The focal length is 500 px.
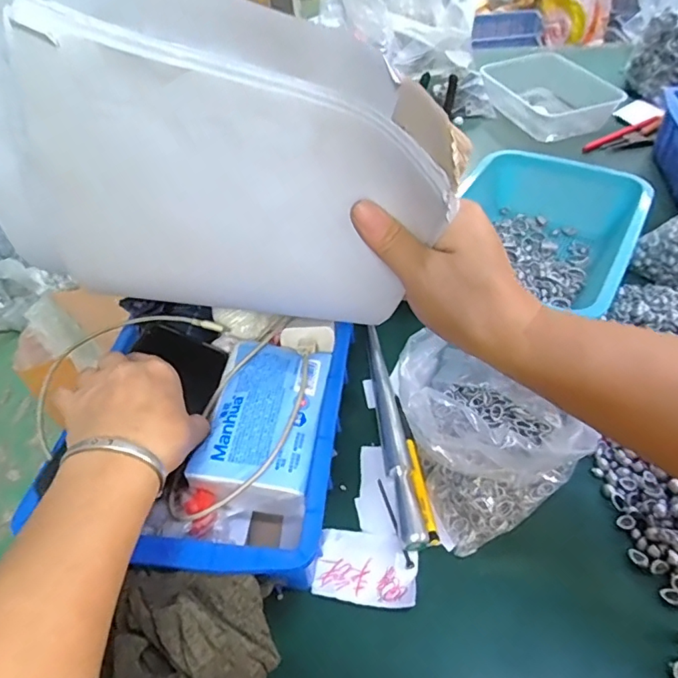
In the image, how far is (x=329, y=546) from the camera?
38.9 centimetres

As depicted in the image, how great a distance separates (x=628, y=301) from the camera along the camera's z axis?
508mm

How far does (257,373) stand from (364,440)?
0.123m

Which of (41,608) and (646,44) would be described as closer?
(41,608)

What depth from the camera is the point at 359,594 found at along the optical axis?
1.192 feet

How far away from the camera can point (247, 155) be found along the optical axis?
253 mm

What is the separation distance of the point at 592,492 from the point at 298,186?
0.334 meters

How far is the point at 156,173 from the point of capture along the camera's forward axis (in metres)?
0.259

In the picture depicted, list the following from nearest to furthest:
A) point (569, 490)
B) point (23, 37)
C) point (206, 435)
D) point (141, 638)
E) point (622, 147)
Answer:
point (23, 37), point (141, 638), point (206, 435), point (569, 490), point (622, 147)

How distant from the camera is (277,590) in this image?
372 millimetres

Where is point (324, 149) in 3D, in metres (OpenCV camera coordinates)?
(-0.007, -0.095, 0.251)

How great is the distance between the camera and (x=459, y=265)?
0.832 ft

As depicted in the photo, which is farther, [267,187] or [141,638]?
[141,638]

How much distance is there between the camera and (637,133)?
2.453ft

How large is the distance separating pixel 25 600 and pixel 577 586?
0.346 metres

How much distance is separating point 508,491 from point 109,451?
0.951ft

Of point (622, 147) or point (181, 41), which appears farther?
point (622, 147)

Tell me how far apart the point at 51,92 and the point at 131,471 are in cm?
18.9

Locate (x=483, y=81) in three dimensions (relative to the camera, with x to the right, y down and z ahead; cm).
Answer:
(24.3, -43.3, 84.7)

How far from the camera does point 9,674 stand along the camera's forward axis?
194mm

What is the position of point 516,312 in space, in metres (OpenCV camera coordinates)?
(0.090, -0.013, 0.256)

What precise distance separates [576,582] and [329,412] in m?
0.216

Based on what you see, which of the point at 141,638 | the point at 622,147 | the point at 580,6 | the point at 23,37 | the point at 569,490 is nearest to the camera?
the point at 23,37
